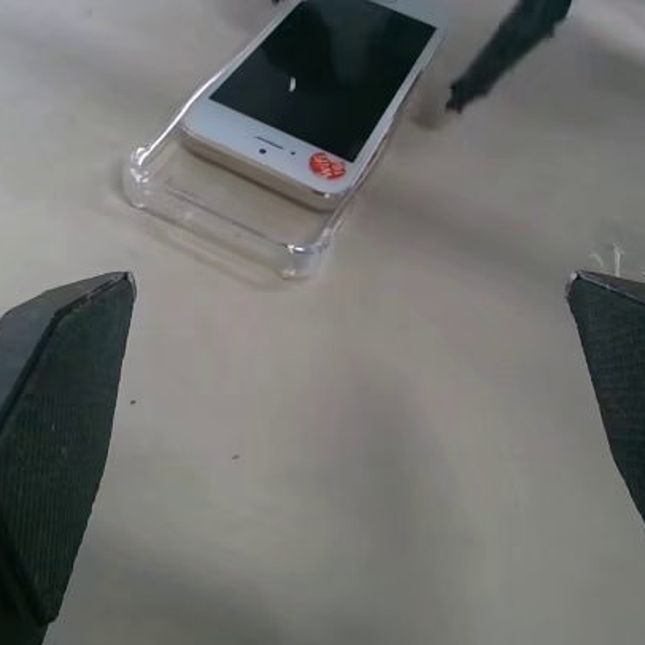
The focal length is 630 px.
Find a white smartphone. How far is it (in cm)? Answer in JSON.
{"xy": [301, 112], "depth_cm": 20.0}
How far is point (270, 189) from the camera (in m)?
0.189
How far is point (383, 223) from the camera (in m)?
0.191
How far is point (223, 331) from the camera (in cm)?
15.2
